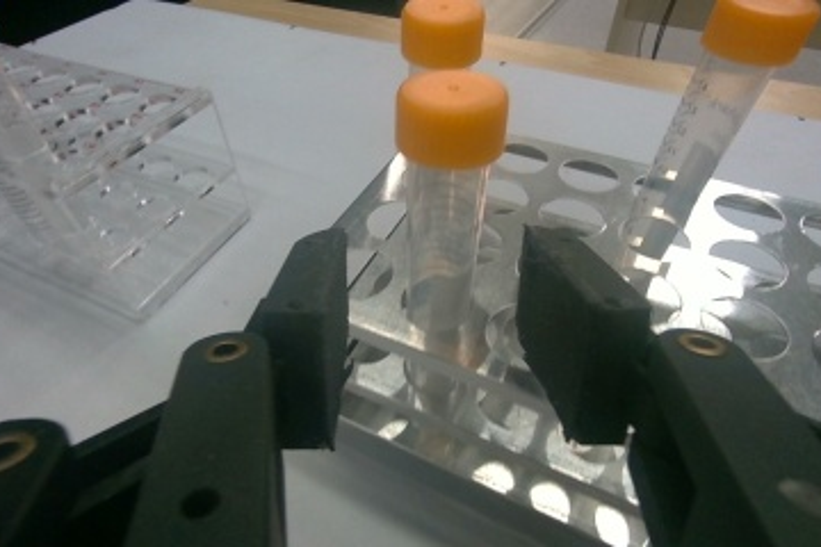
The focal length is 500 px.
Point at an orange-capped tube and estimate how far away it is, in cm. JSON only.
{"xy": [450, 101], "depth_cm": 8.7}
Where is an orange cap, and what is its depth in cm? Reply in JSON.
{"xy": [756, 28], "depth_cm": 11.1}
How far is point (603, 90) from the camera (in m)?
0.349
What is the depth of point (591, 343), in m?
0.074
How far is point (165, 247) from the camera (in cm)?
24.9
